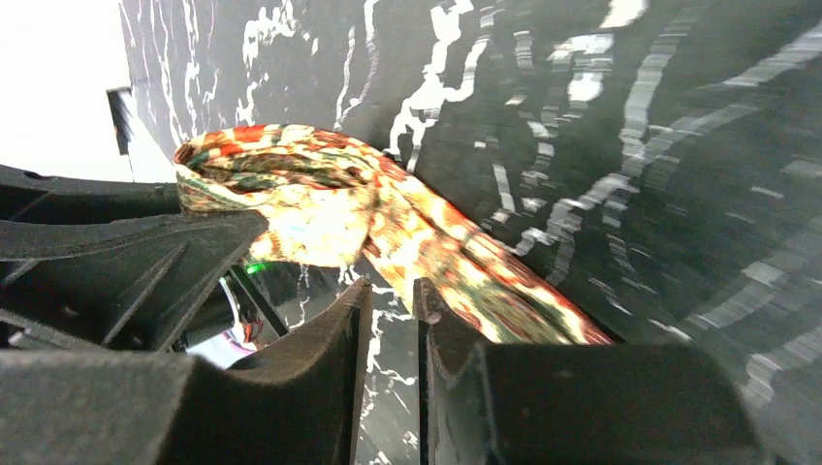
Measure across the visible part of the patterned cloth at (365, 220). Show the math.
Real size ≈ 15.0 cm
Endpoints: (174, 159), (535, 275)
Size in pixels = √((535 - 174)² + (275 - 159)²) = 379 px
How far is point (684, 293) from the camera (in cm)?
12.3
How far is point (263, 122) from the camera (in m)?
0.270
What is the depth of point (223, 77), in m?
0.288
